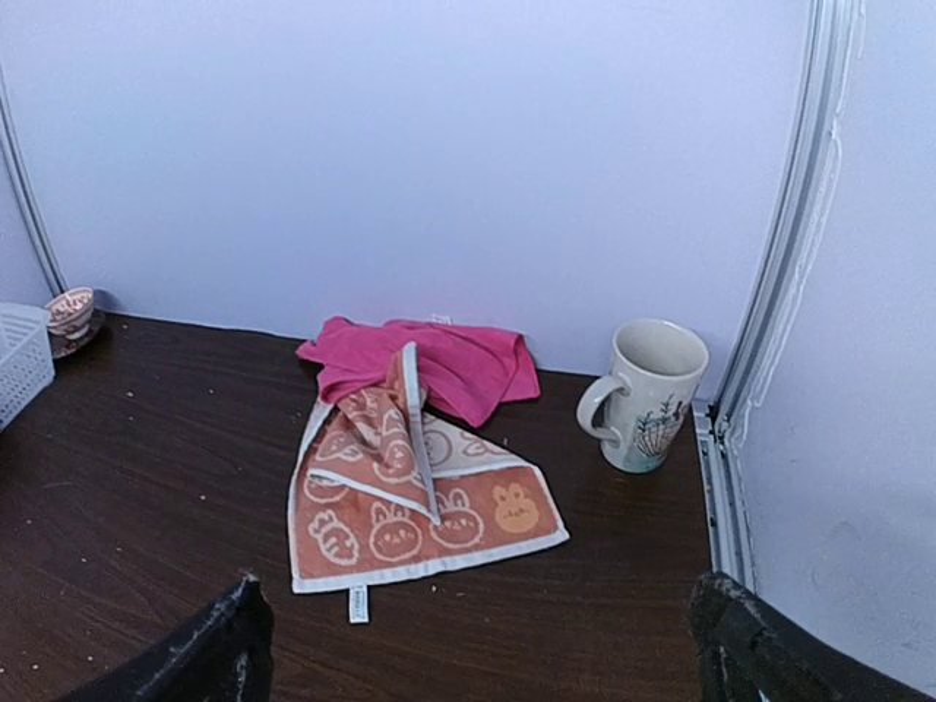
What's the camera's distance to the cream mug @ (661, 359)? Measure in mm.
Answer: About 477 mm from the camera.
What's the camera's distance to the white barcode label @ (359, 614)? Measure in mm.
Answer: About 364 mm from the camera.
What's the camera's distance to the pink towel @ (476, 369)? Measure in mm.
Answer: About 585 mm from the camera.
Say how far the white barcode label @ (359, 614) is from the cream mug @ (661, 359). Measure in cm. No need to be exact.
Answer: They're about 37 cm apart.
